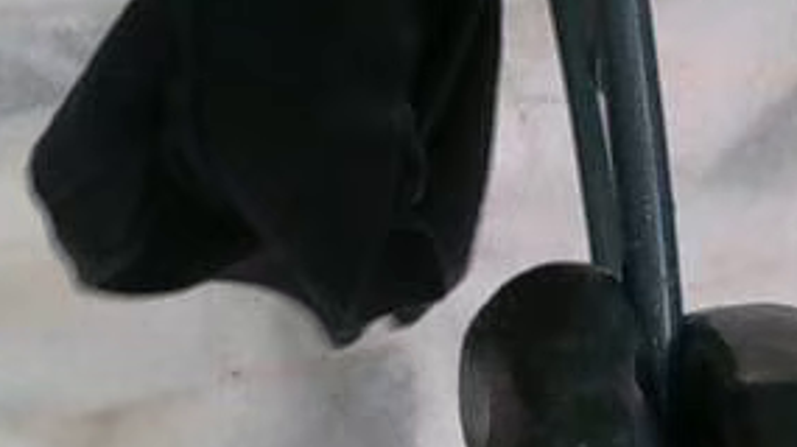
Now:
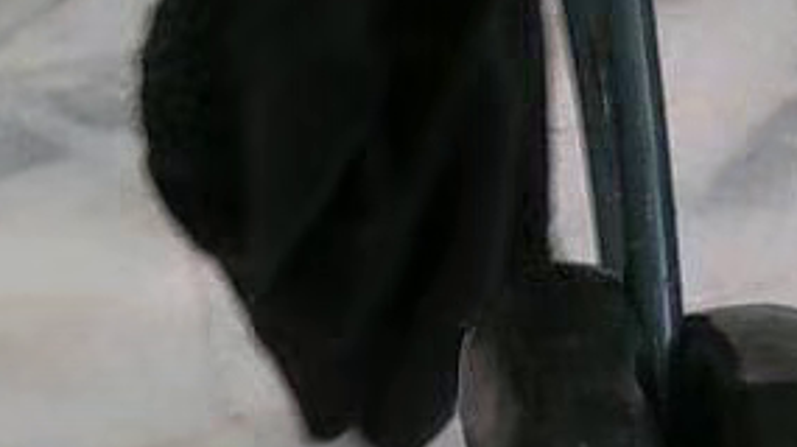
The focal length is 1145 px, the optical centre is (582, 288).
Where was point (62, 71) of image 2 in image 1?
[69, 11]
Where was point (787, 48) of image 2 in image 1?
out of view
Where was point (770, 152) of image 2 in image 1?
[783, 134]
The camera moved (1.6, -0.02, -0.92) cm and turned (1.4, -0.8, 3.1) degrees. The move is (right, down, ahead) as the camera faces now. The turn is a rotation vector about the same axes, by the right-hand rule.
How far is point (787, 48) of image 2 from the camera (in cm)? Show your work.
Same point in image 1: out of view, so can't triangulate
Estimated depth ≈ 105.4 cm
